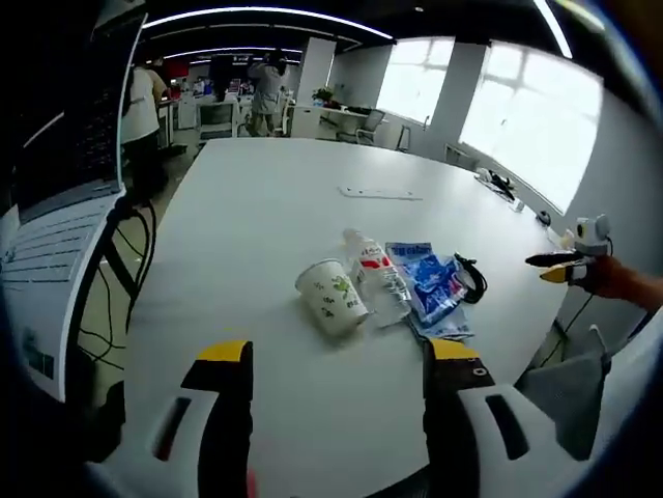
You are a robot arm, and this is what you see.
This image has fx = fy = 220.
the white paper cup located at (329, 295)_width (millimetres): 56
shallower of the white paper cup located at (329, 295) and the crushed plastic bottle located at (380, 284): white paper cup
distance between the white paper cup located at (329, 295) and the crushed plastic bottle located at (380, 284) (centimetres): 8.0
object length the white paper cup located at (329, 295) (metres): 0.089
